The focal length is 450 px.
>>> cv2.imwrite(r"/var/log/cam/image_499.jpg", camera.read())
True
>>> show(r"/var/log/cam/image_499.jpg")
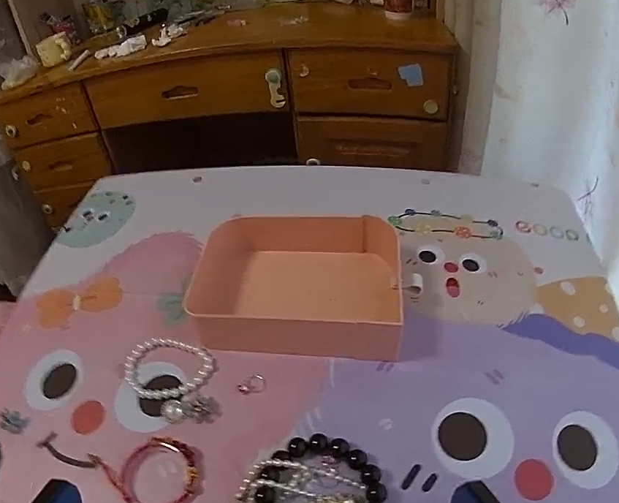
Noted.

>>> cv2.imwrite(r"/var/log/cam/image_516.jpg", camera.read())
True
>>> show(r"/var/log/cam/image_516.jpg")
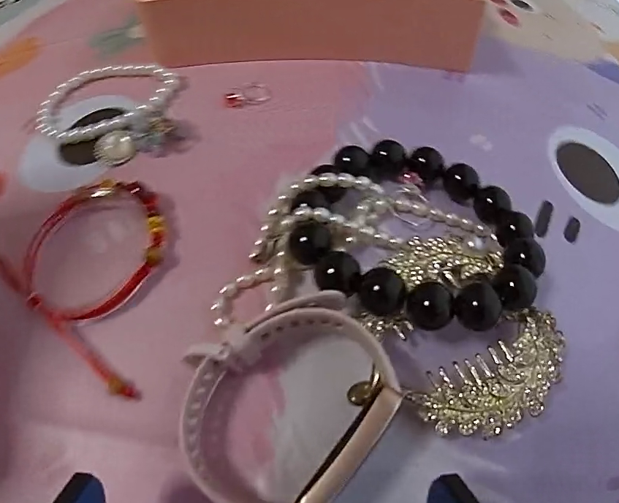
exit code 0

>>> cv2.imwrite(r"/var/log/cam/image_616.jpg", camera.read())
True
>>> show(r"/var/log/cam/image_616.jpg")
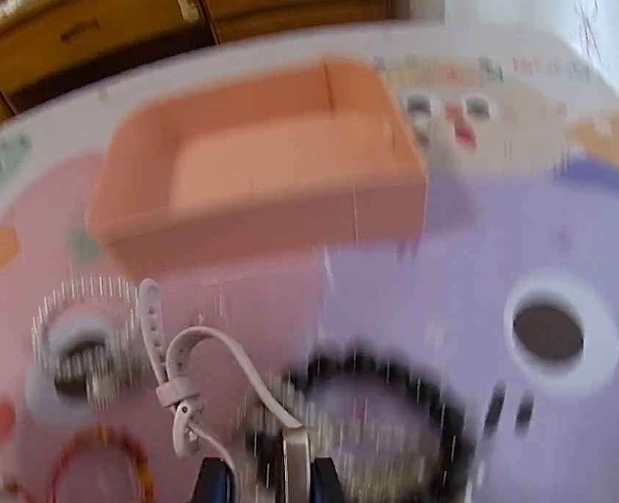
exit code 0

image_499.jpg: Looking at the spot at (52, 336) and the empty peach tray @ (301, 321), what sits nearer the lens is the empty peach tray @ (301, 321).
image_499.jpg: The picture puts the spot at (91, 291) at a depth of 444 mm.
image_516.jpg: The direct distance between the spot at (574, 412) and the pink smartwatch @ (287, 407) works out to 103 mm.
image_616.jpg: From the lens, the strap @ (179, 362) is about 144 mm away.
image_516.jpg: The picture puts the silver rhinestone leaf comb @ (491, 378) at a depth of 132 mm.
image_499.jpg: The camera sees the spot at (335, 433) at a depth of 309 mm.
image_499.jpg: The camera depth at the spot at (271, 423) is 318 mm.
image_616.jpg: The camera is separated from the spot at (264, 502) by 163 mm.
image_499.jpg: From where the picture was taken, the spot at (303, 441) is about 294 mm away.
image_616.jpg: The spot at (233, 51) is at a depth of 422 mm.
